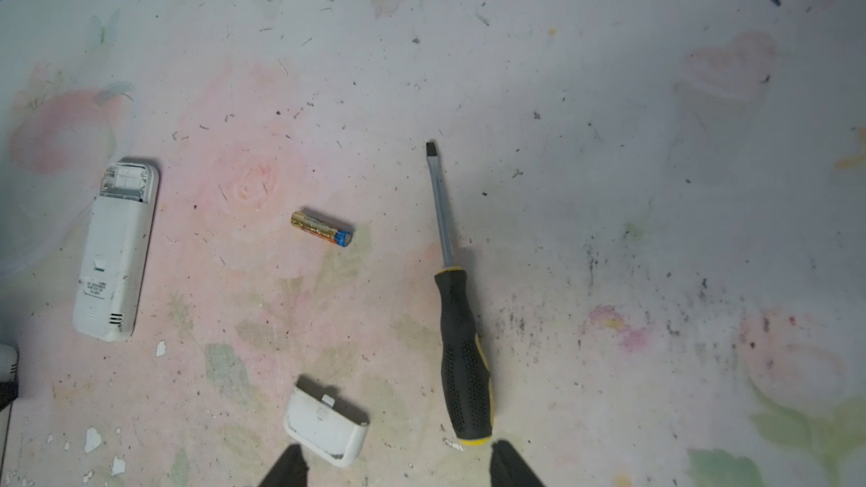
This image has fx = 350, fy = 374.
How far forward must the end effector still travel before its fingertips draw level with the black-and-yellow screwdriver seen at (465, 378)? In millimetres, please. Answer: 69 millimetres
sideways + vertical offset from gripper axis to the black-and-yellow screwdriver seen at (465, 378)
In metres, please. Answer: right by 0.038 metres, then down by 0.039 metres
